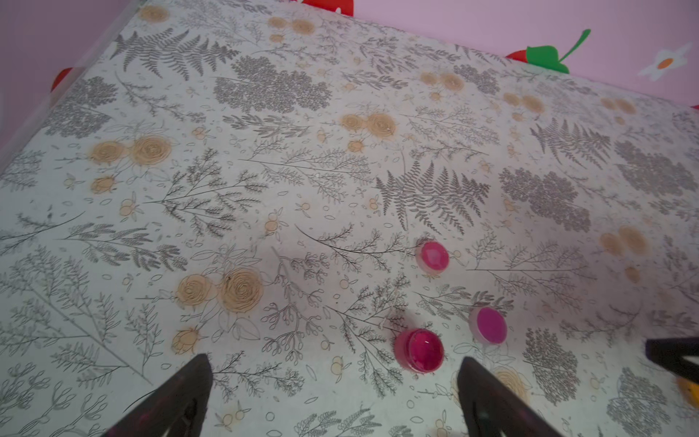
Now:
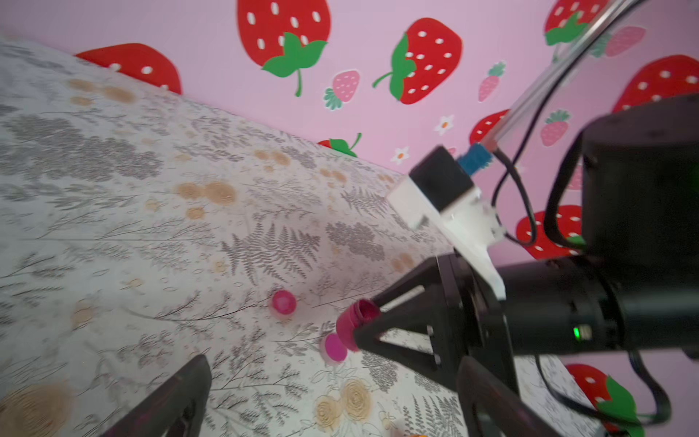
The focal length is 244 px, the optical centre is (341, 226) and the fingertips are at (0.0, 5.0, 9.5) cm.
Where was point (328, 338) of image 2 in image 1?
[482, 310]
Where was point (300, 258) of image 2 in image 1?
[460, 208]
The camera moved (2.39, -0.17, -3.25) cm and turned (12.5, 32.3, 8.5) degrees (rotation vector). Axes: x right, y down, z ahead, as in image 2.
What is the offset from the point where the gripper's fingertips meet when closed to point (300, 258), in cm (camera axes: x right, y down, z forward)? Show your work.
Same point in image 1: (460, 208)
Lens distortion: small
Without the rotation = (460, 208) rotated by (-12.5, -32.3, -8.5) degrees = (314, 256)
Shift in x = 314 − 300 = 14 px
Pixels from centre = 314 − 341 = -27 px
Depth = (focal length × move right − pixels from centre × move ahead) / shift = (244 × 2.39 − (-27) × (-3.25)) / 14 = (583.16 − 87.75) / 14 = 495.41 / 14 = 35.4 cm
Right of the camera ≈ -5.9 cm
Down from the camera ≈ 4.3 cm
From the fingertips = (right, down, depth) − fingertips = (-5.9, 4.3, 35.4) − (0.0, 5.0, 9.5) = (-5.9, -0.7, 25.9) cm
Would the fingertips close on that exact spot? no
